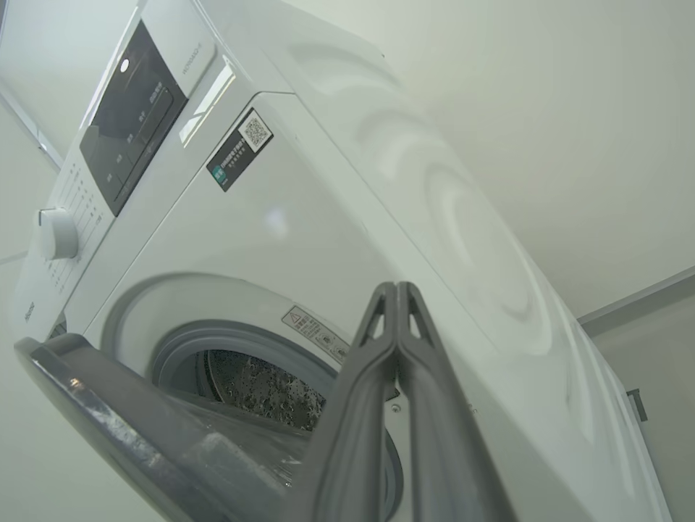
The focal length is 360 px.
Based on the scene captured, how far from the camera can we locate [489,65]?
687mm

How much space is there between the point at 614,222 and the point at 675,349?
282mm

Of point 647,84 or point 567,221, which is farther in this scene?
point 567,221

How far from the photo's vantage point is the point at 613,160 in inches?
25.70

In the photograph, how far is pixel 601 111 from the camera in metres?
0.635

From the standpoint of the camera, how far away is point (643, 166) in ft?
2.081

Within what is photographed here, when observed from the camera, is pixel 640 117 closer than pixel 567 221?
Yes

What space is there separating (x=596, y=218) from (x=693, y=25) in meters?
0.353

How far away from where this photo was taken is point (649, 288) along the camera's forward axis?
0.703m

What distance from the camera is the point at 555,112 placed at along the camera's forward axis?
0.668 metres

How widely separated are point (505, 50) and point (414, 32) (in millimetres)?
184

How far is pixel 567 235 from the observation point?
0.734m

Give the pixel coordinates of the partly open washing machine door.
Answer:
[123, 427]

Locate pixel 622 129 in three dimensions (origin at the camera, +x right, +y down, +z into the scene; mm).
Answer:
(521, -252, 631)

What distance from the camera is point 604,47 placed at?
1.972 ft

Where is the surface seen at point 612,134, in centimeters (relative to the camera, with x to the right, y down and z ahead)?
(50.7, -24.5, 63.9)

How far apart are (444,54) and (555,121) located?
0.256m
